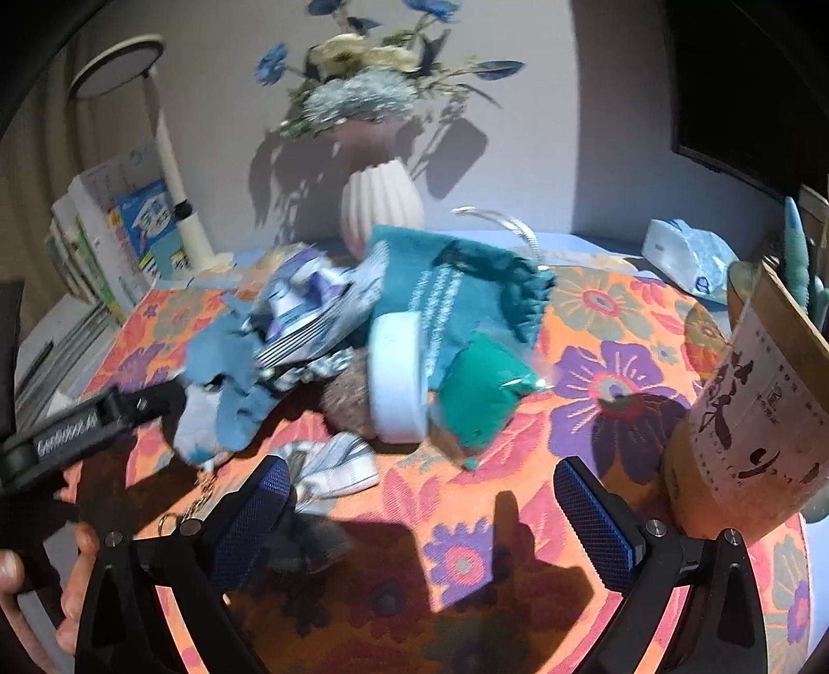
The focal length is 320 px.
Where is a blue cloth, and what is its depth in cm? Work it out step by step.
Location: (465, 286)
Edges: (433, 389), (467, 240)
Span in the image = √((467 - 433)² + (389 - 240)²) = 153 px
True span ≈ 9.2 cm
Depth = focal length · true span / span in the image = 320 · 9.2 / 153 = 19.2 cm
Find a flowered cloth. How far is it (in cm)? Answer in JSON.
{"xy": [465, 572], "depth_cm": 12.0}
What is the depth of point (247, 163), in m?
0.38
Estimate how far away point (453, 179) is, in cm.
37.6
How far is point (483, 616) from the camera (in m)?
0.10
